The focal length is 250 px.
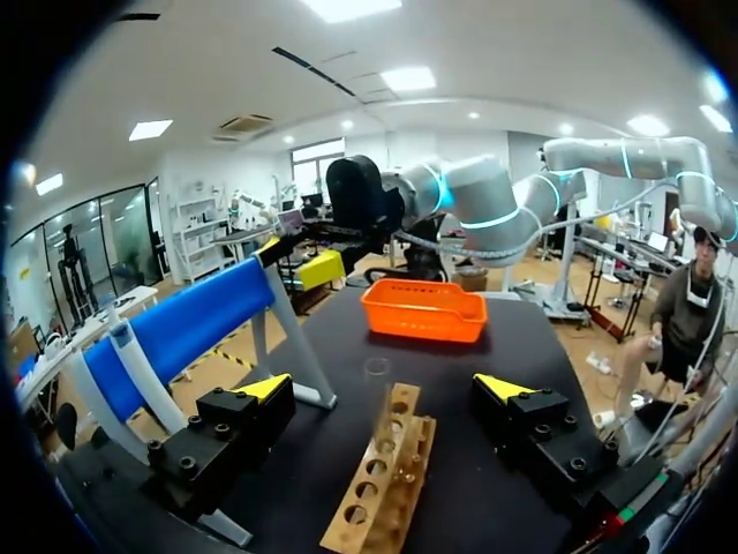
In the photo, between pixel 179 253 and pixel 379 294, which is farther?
pixel 179 253

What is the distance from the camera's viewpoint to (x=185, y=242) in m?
3.123

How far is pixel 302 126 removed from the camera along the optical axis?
3604mm

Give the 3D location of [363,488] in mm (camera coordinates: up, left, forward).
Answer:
(-206, 18, 190)

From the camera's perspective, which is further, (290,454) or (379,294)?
(379,294)

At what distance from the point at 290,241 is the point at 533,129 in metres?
5.502

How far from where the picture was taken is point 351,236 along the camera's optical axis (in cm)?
27.8

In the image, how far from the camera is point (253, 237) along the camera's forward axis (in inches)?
107.65

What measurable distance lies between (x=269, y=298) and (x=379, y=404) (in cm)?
20.5

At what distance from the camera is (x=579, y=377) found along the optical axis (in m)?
1.198

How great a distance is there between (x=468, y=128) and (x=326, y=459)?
5.667 metres

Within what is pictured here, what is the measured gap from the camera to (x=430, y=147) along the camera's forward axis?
14.726 feet

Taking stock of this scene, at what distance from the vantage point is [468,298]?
63.0 cm

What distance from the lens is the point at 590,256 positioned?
3.769m

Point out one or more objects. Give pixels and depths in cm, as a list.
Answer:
- rack (388,472): 19.8 cm

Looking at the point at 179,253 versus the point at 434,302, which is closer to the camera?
the point at 434,302

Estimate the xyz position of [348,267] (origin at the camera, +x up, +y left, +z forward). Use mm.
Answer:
(20, 30, 224)

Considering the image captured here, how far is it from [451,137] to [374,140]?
1.717 metres
